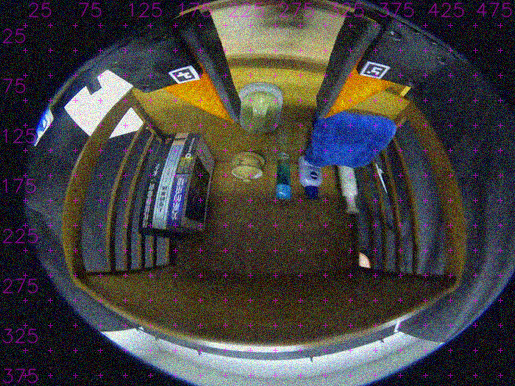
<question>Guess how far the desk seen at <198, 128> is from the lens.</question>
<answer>The camera is separated from the desk seen at <198, 128> by 37.6 centimeters.</answer>
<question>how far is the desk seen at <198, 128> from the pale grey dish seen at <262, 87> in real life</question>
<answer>The pale grey dish seen at <262, 87> and the desk seen at <198, 128> are 20.5 centimeters apart.</answer>
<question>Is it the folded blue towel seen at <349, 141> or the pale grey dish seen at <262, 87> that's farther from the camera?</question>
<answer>Comparing the pale grey dish seen at <262, 87> and the folded blue towel seen at <349, 141>, the more distant object is the folded blue towel.</answer>
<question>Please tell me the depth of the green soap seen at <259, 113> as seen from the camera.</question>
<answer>Relative to the camera, the green soap seen at <259, 113> sits at a depth of 25.7 centimeters.</answer>
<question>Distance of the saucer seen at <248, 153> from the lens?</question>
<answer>From the look of it, the saucer seen at <248, 153> is 46.8 centimeters from the camera.</answer>
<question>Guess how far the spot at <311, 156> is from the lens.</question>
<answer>In this image, the depth of the spot at <311, 156> is roughly 38.3 centimeters.</answer>
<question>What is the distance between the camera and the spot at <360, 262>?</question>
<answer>The camera's distance to the spot at <360, 262> comes out to 40.7 centimeters.</answer>
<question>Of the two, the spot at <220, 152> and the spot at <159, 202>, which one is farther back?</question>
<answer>Between the spot at <159, 202> and the spot at <220, 152>, the one that lies farther from the camera is the spot at <220, 152>.</answer>
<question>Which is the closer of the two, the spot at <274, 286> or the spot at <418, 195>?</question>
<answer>Out of the spot at <274, 286> and the spot at <418, 195>, closest to the camera is the spot at <274, 286>.</answer>
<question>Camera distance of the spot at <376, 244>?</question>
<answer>The depth of the spot at <376, 244> is 34.3 centimeters.</answer>
